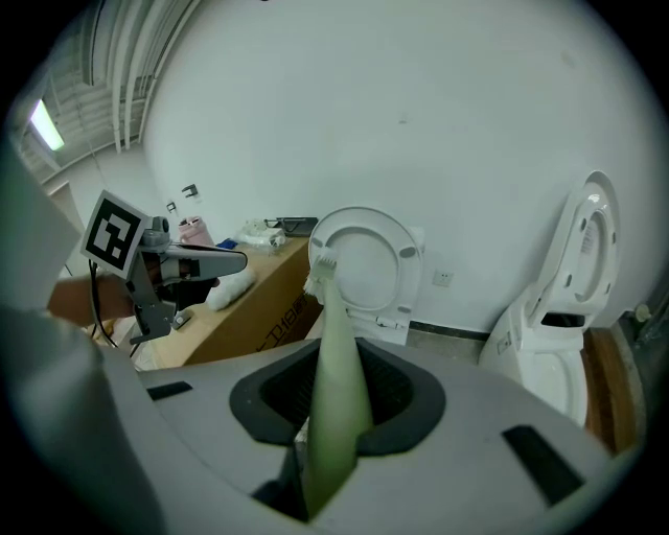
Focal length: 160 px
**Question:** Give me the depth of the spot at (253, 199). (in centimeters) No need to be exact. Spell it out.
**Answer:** Eighty-seven centimetres

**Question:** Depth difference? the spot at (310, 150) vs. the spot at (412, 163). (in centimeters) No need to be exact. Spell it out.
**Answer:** Eleven centimetres

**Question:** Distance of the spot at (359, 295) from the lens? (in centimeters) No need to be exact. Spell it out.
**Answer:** Fifty-five centimetres

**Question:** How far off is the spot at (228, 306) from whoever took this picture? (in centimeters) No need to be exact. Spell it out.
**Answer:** Forty-one centimetres

